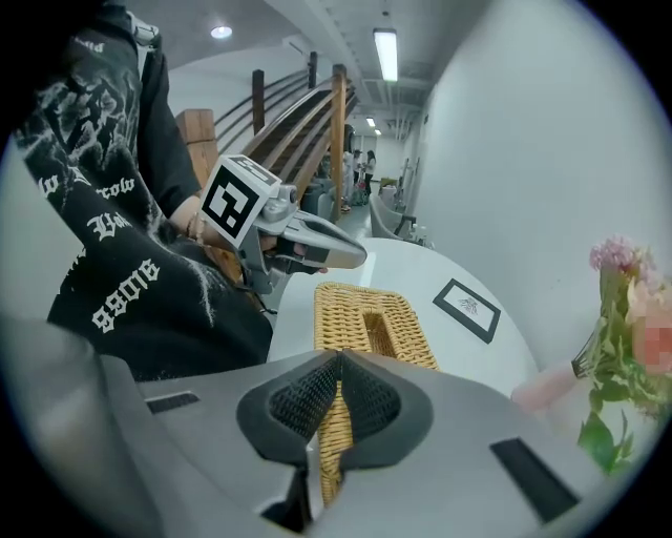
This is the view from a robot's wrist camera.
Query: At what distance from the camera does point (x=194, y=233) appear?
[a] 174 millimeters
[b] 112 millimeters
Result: a
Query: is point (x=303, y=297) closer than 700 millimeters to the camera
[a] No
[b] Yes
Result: b
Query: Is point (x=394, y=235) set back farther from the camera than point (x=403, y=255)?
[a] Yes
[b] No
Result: a
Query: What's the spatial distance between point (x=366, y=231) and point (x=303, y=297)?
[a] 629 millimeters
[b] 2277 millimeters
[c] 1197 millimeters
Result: b
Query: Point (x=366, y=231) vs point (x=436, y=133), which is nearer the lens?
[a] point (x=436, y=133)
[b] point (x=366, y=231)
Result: a
